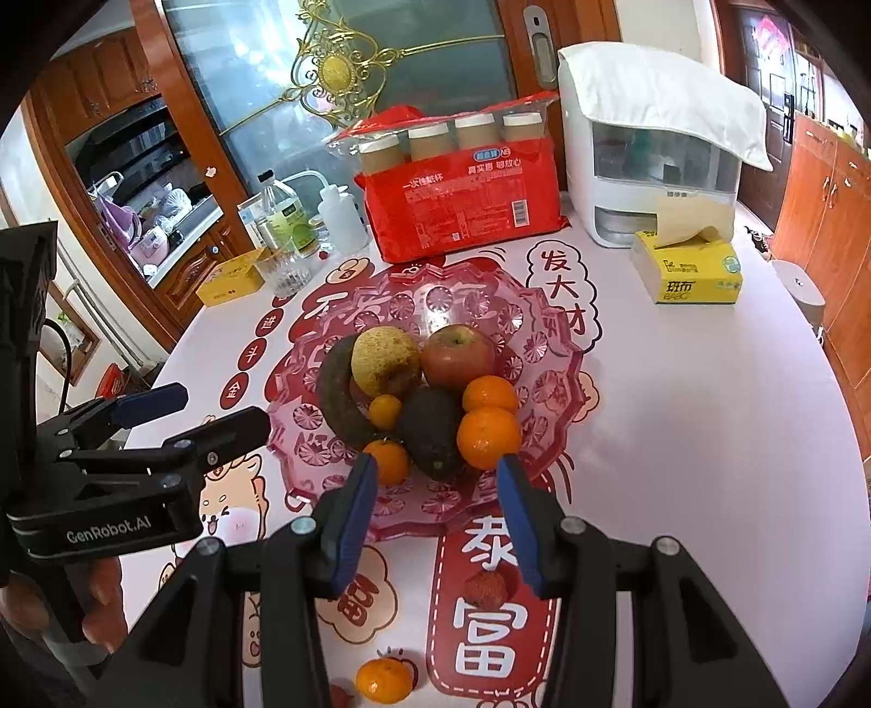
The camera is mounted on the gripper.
When the red paper-cup pack and the pear are compared by camera distance, the farther is the red paper-cup pack.
The pear measures 2.5 inches across.
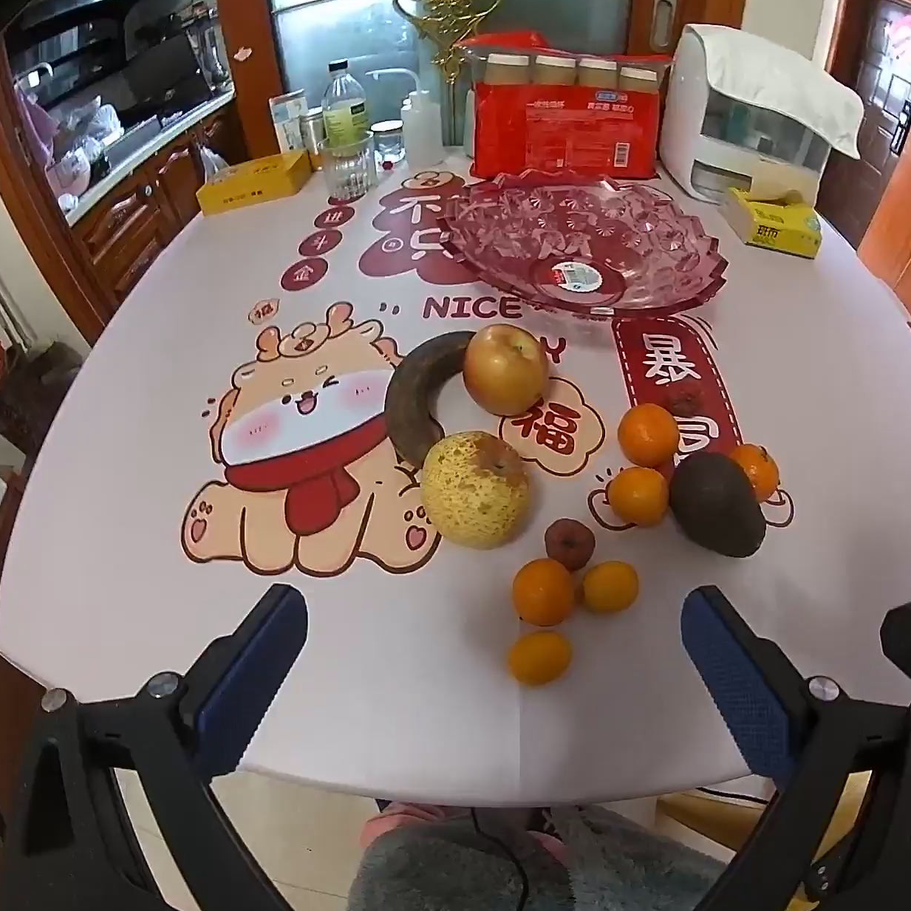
When the dark avocado and the apple are compared by camera distance, the farther is the apple.
The speckled pear measures 2.5 inches across.
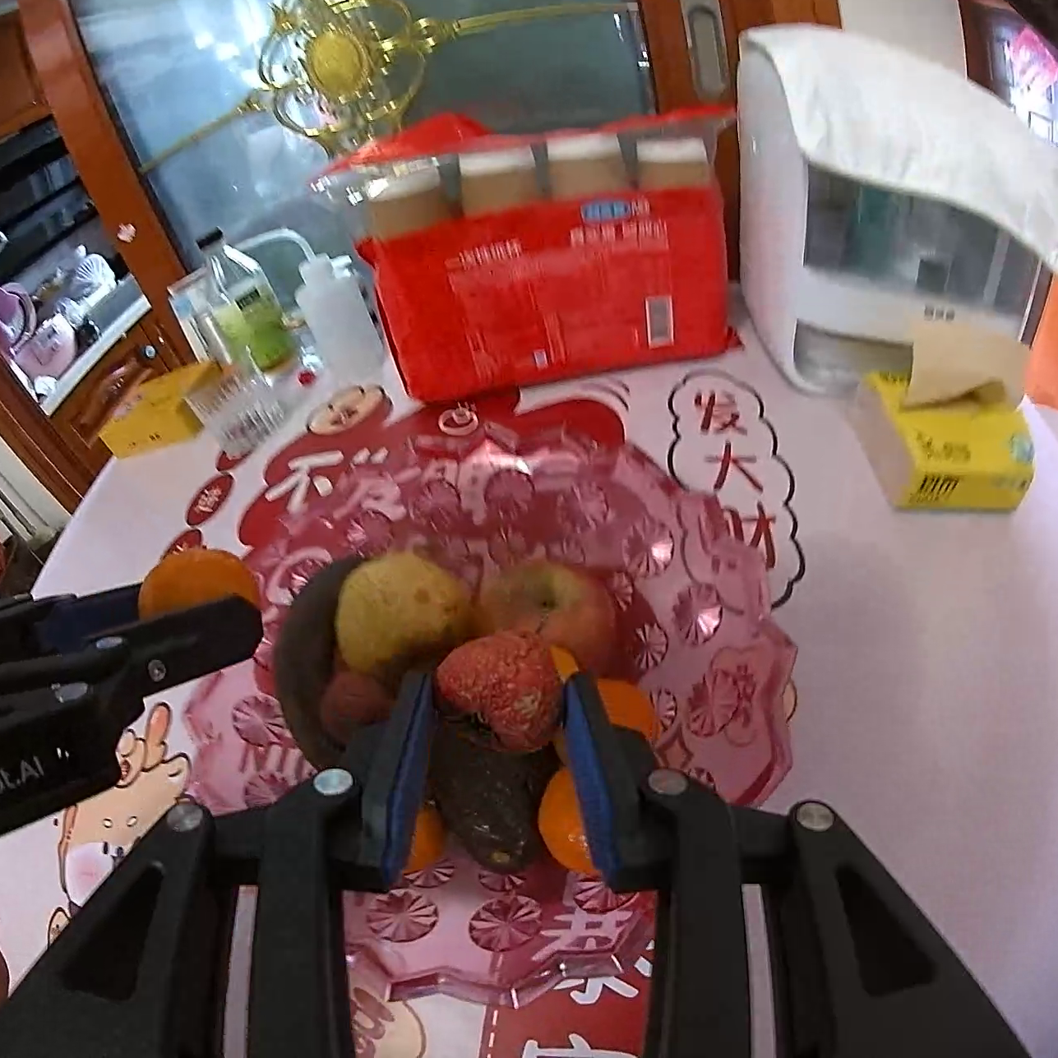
When the red bumpy lychee and the dark avocado are compared by camera distance, the farther is the dark avocado.
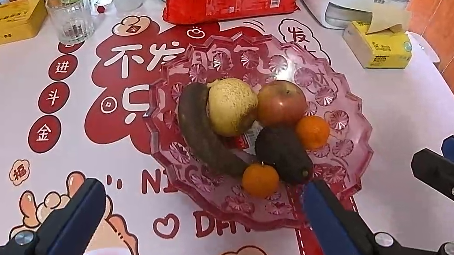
When the yellow tin and the apple are compared by camera distance, the farther is the yellow tin.
